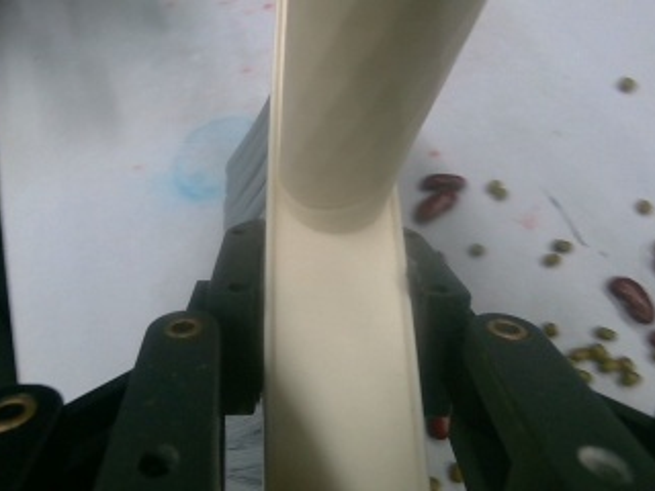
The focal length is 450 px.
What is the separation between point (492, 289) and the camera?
15.6cm

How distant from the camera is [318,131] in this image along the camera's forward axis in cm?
7.8

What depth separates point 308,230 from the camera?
0.093m

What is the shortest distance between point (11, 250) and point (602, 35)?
270mm

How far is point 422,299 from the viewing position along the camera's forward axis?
8.2cm

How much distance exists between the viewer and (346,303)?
0.085 metres

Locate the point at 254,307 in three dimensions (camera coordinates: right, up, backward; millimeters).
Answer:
(-13, -11, -80)

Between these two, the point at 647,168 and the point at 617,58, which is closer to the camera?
the point at 647,168

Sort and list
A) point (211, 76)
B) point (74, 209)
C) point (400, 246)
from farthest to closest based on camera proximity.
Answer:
point (211, 76) → point (74, 209) → point (400, 246)

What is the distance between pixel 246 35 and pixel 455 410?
0.675ft

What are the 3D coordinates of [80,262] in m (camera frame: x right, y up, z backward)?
(-0.101, -0.007, -0.173)

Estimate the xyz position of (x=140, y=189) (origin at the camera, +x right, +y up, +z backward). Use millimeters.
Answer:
(-82, 25, -186)

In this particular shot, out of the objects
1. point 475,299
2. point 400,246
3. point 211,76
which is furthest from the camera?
point 211,76

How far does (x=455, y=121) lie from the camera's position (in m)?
0.188

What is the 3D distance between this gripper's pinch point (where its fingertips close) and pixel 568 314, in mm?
89

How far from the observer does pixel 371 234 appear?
0.308 ft

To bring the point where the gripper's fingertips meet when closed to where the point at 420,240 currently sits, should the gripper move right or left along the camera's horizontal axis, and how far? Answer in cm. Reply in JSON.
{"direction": "right", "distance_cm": 2.3}

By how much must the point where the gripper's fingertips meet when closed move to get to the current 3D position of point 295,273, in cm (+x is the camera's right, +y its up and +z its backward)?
(-0.4, 0.1, 2.5)

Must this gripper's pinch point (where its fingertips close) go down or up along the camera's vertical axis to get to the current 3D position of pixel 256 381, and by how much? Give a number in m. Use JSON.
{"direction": "down", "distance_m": 0.018}

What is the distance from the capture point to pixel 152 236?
176mm

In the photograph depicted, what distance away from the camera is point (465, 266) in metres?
0.160

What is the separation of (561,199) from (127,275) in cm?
16.5

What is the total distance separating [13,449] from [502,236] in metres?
0.154

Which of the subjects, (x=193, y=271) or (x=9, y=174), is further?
(x=9, y=174)

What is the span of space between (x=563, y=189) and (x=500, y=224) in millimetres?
28

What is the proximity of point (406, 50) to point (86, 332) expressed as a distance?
0.504 feet

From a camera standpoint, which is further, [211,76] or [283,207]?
[211,76]
